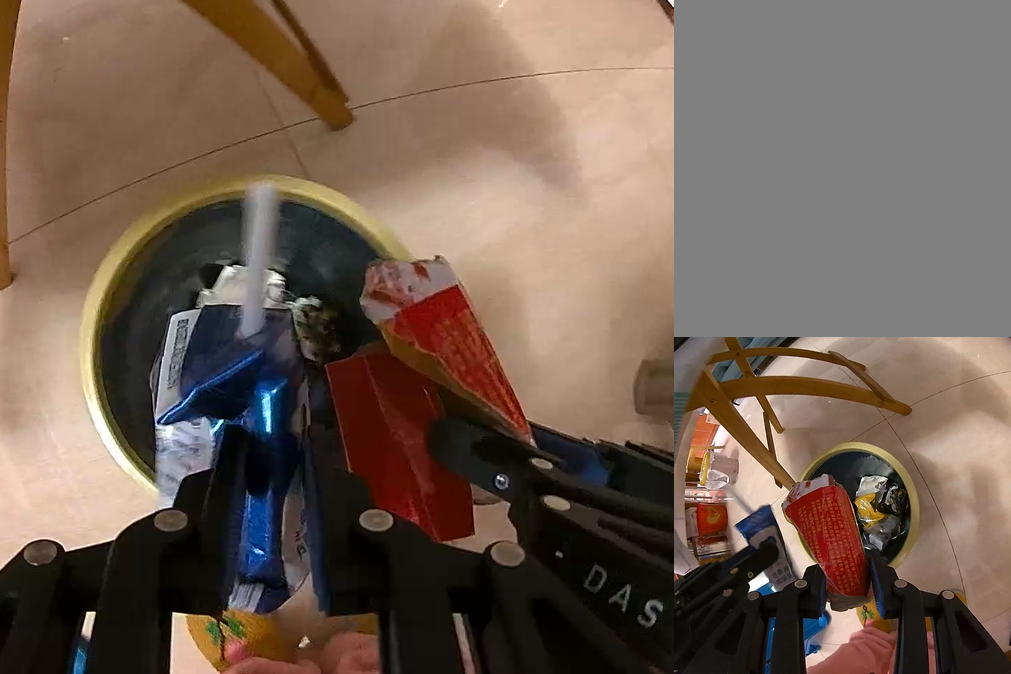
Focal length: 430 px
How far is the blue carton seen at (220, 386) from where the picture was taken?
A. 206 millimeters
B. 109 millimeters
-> B
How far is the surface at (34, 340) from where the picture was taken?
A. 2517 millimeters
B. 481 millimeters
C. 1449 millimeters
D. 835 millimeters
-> B
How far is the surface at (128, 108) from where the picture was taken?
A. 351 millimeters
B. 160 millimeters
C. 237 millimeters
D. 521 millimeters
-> D
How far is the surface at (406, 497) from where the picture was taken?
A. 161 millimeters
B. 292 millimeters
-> A
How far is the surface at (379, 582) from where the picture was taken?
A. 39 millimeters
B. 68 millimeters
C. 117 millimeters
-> B
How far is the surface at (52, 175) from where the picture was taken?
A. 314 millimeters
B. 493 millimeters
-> B
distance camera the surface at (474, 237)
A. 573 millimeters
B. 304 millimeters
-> A
